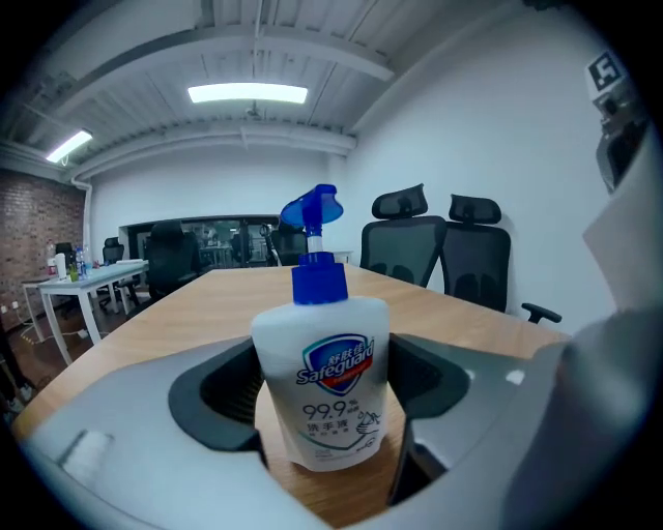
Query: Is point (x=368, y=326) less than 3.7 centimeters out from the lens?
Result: No.
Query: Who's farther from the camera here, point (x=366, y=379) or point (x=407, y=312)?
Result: point (x=407, y=312)
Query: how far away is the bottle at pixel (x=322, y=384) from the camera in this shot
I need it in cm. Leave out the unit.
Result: 6
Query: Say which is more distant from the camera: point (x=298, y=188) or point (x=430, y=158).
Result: point (x=298, y=188)
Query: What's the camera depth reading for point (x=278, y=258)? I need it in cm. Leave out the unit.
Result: 135
